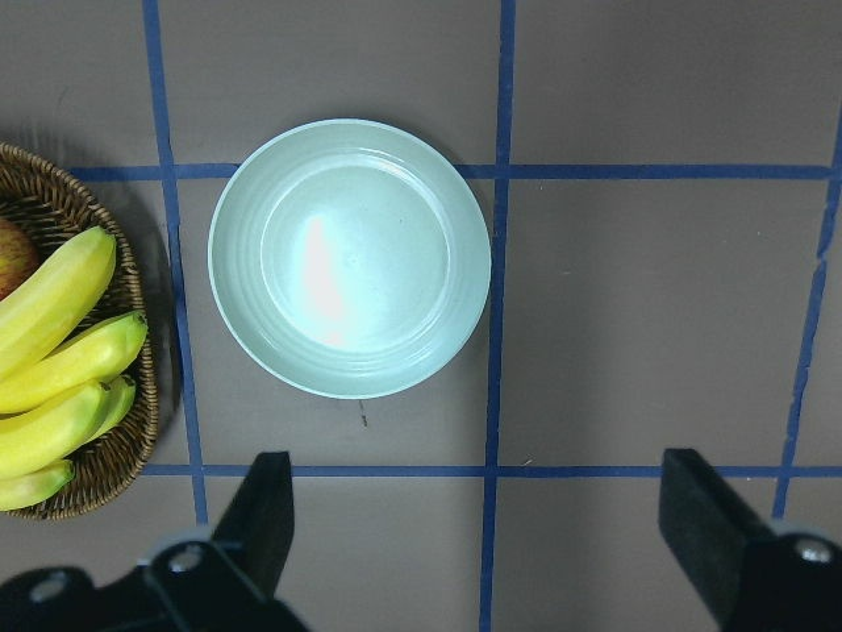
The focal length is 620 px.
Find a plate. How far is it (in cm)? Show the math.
Position in the image: (349, 253)
Opposite edges: (208, 259), (490, 259)
Span in pixels = 490 − 208 = 282 px
Actual span ≈ 19.7 cm
Depth = focal length × actual span ÷ span in pixels = 620 × 19.7 ÷ 282 = 43.3 cm
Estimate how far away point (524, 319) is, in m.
0.467
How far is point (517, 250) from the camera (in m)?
0.453
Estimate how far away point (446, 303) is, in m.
0.453
